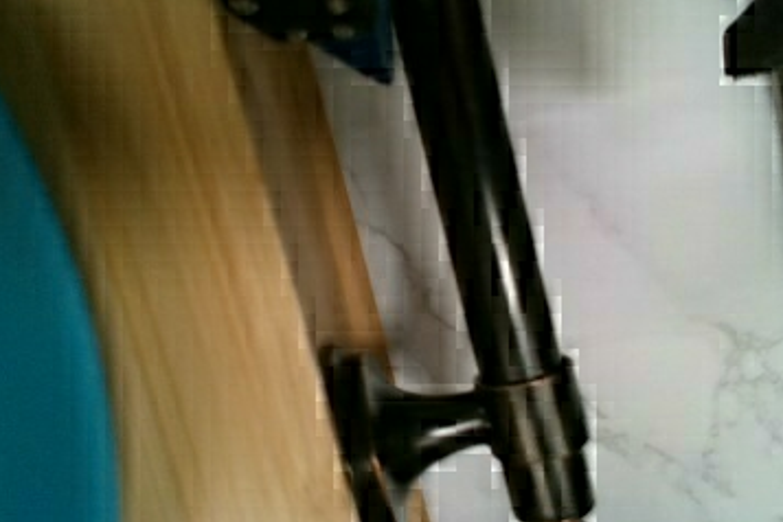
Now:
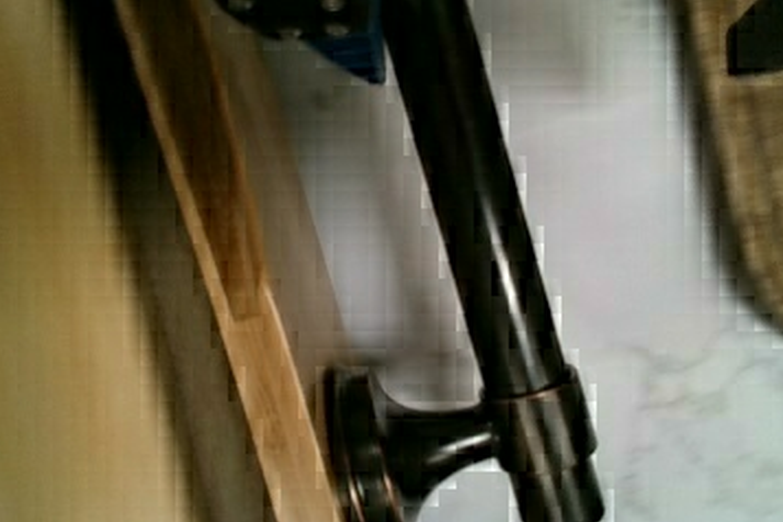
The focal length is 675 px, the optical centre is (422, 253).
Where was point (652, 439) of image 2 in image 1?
[732, 417]
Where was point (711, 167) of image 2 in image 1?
out of view
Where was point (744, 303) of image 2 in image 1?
out of view
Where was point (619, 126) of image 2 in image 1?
[708, 103]
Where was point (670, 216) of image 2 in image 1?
[757, 194]
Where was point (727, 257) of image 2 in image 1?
out of view
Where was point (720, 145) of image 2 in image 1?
out of view
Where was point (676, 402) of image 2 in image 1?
[758, 381]
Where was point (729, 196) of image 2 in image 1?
out of view
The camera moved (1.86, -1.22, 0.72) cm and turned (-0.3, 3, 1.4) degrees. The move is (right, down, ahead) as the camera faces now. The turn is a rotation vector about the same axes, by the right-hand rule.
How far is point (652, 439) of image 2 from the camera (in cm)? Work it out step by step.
Match in image 1: (732, 417)
Lens distortion: small
Without the rotation = (732, 417) rotated by (0.3, -3, -1.4) degrees = (694, 403)
Shift in x = 694 - 652 = 42 px
Pixels from centre = 694 - 422 = 272 px
Depth = (focal length * move right - pixels from centre * move ahead) / shift = (675 * 1.86 - 272 * 0.72) / 42 = (1255.5 - 195.84) / 42 = 1059.66 / 42 = 25.2 cm
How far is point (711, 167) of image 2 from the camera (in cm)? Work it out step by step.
Match in image 1: out of view, so can't triangulate
Estimated depth ≈ 24.7 cm
